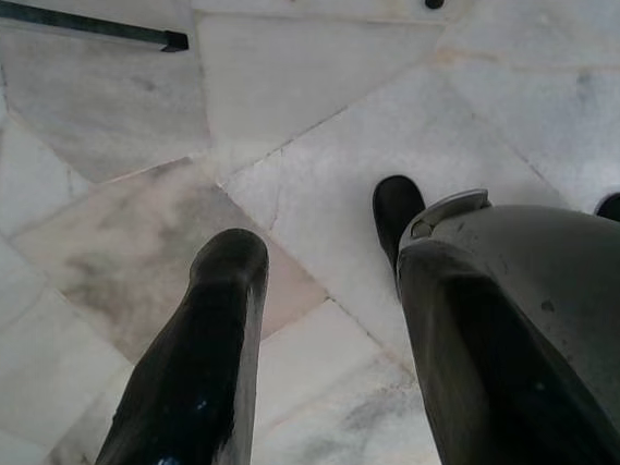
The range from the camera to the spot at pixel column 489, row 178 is 60.1 cm.
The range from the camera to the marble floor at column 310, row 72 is 59.9 cm.
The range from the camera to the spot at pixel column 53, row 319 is 67.6 cm.
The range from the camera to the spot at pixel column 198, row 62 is 60.6 cm.
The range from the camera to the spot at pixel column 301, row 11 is 59.0 cm.
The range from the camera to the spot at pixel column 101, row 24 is 49.6 cm.
